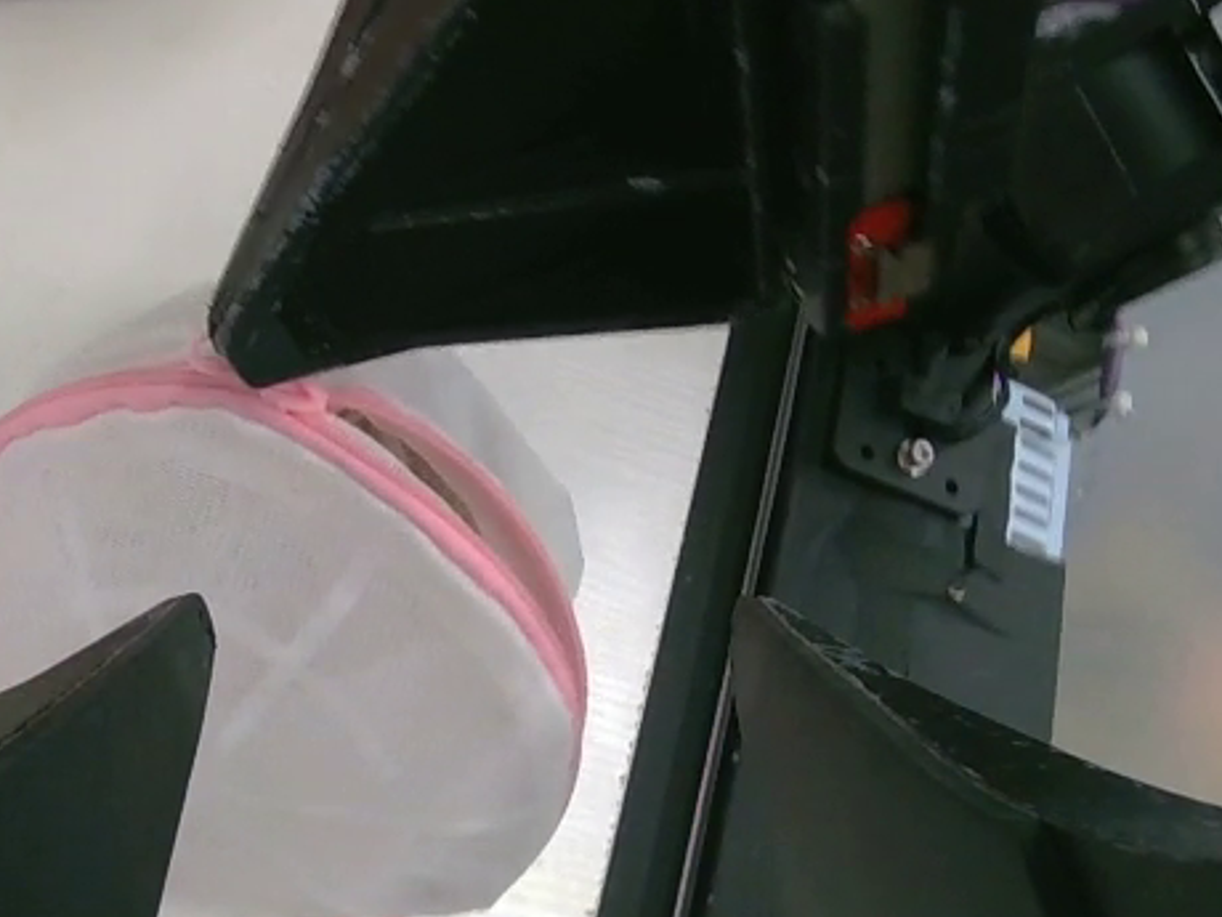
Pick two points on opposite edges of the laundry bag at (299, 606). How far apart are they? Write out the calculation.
Actual span ~ 13.3 cm
Endpoints: (18, 407), (569, 797)
Apparent span = sqrt((569 - 18)**2 + (797 - 407)**2) = 675 px
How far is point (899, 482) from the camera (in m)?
0.414
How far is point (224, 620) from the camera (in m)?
0.201
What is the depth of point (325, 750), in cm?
21.3
